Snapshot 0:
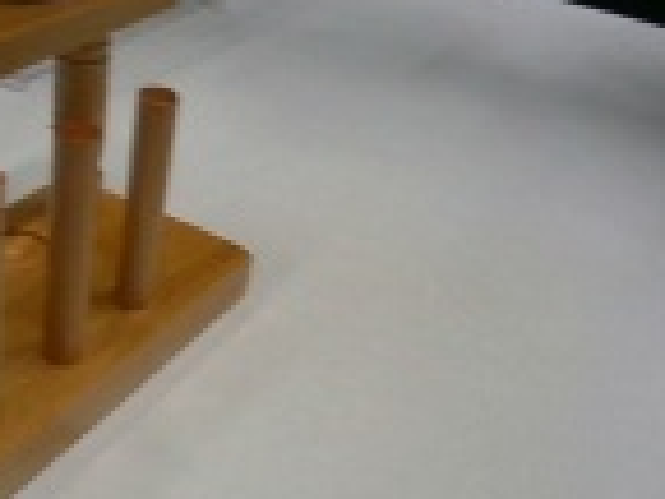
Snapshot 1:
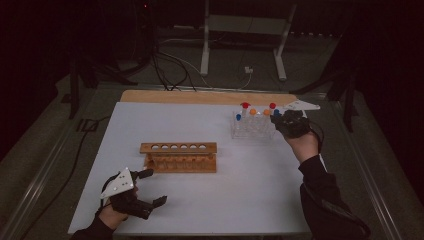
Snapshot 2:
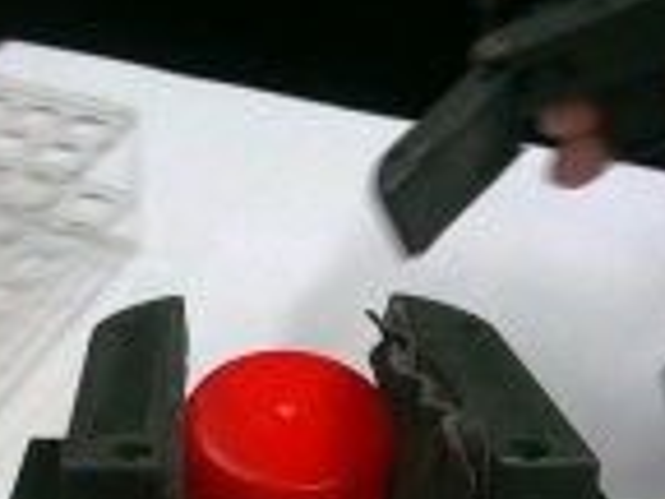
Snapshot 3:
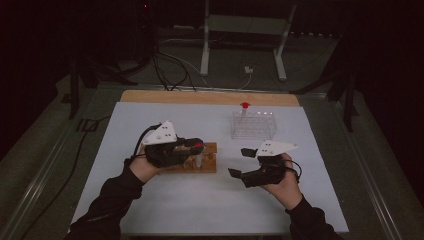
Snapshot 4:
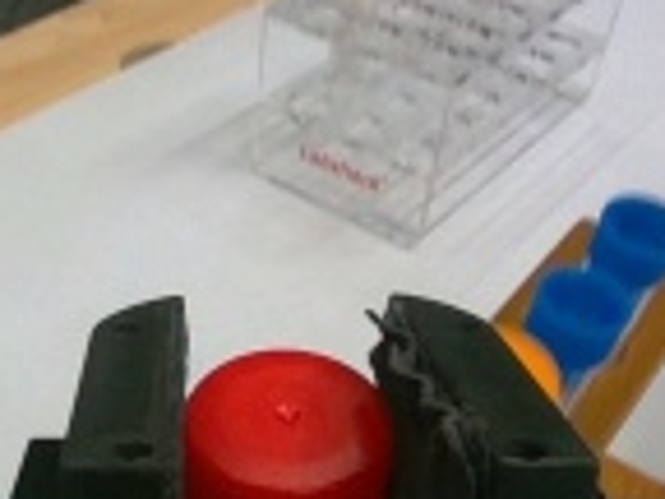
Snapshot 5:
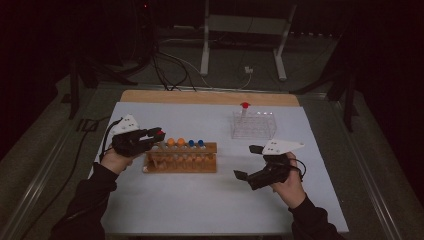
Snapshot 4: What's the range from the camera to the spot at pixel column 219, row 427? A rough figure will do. Roughly 9 centimetres.
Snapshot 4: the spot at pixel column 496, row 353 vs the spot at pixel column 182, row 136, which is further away My answer is the spot at pixel column 182, row 136.
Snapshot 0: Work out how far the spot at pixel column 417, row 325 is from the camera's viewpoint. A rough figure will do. About 30 centimetres from the camera.
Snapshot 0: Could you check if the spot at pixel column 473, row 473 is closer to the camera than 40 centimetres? Yes
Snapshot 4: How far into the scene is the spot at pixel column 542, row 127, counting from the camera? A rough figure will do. The camera is 48 centimetres from the spot at pixel column 542, row 127.
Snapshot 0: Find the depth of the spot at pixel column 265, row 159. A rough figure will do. Maybe 37 centimetres.
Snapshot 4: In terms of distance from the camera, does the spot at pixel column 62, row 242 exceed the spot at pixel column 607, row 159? No
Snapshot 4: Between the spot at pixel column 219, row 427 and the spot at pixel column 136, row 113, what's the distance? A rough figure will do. My estimate is 38 centimetres.
